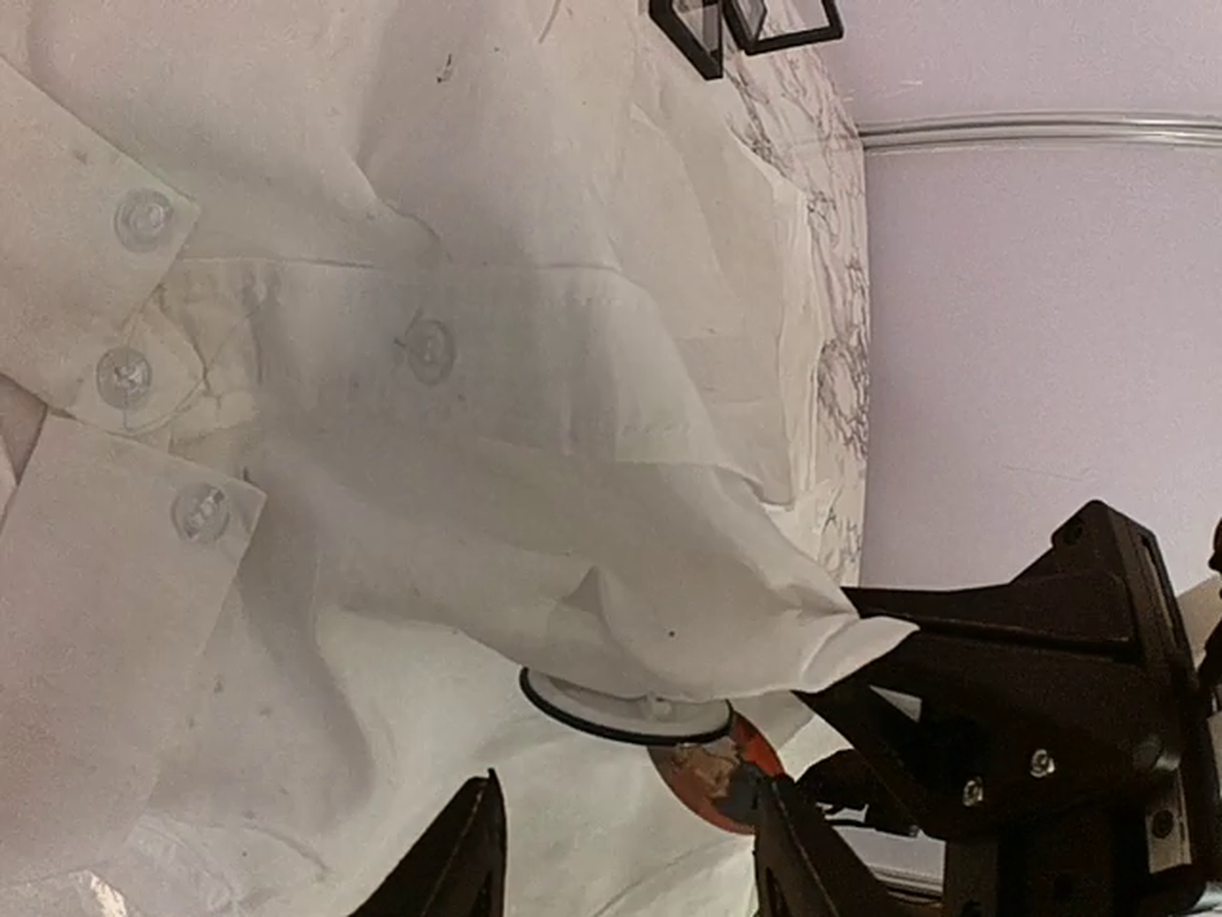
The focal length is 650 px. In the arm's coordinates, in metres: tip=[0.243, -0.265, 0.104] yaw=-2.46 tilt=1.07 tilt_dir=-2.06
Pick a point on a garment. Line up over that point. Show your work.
Garment: pixel (371, 400)
Spot straight below the gripper: (328, 687)
Error right in the picture ~ 0.007 m
Error up in the picture ~ 0.065 m
Picture right, in the arm's axes = (cos(yaw), sin(yaw)) = (cos(-2.46), sin(-2.46)) = (-0.777, -0.630)
Picture up, in the arm's axes = (-sin(yaw), cos(yaw)) = (0.630, -0.777)
Move = error right * picture right + error up * picture up = 0.007 * (-0.777, -0.630) + 0.065 * (0.630, -0.777) = (0.036, -0.055) m
New position = tip + move = (0.243, -0.265) + (0.036, -0.055) = (0.279, -0.320) m
Distance to move = sqrt(0.036**2 + (-0.055)**2) = 0.066 m
Lined up before the move (within 0.02 m)? 0.066 >= 0.02, so no
